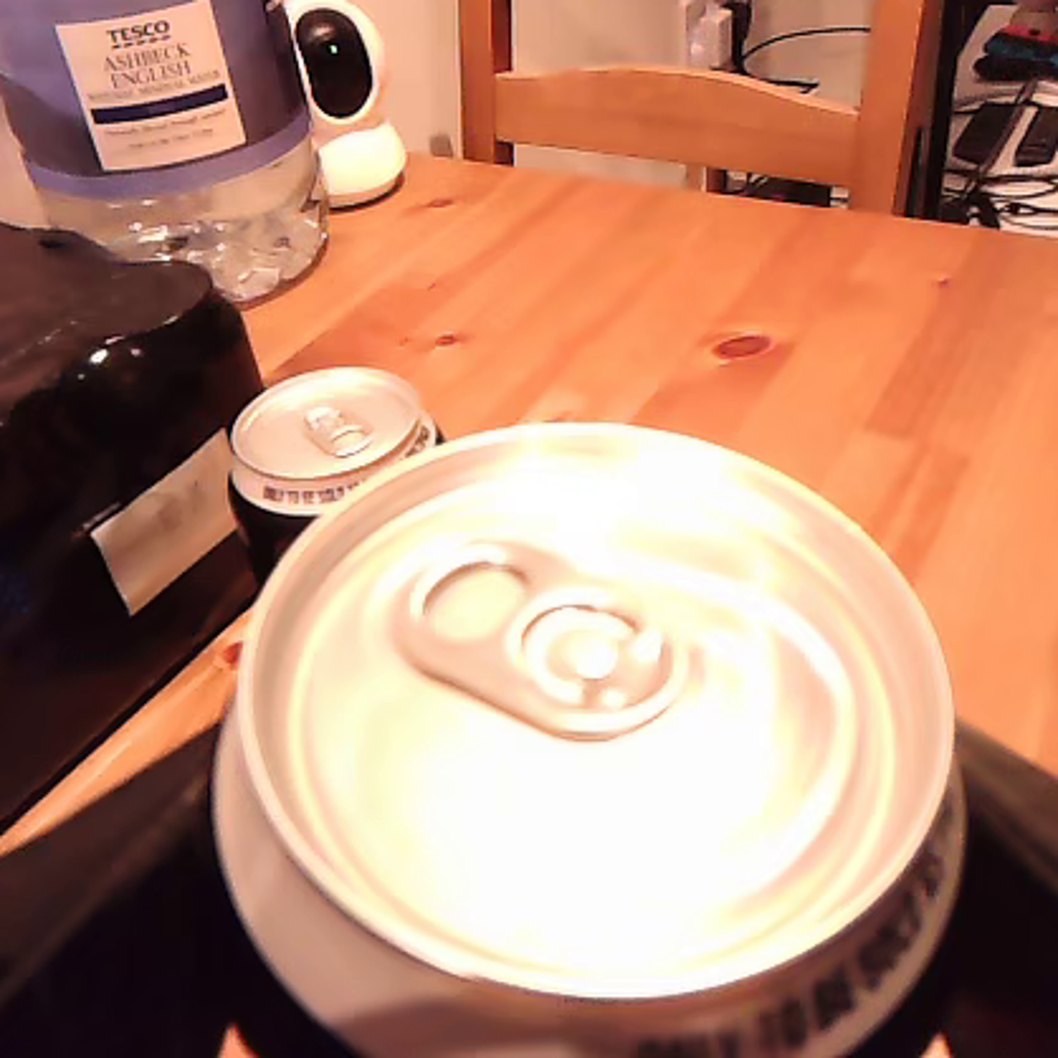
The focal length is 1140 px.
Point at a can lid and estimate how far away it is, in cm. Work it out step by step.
Pixel: (327, 423)
Edge pixels: (234, 446), (419, 400)
Apparent size = √((419 - 234)² + (446 - 400)²) = 191 px
True size ≈ 5.3 cm
Depth = focal length × true size / apparent size = 1140 × 5.3 / 191 = 31.6 cm
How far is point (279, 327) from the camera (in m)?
0.611
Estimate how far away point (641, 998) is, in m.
0.068
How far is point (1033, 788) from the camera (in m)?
0.101
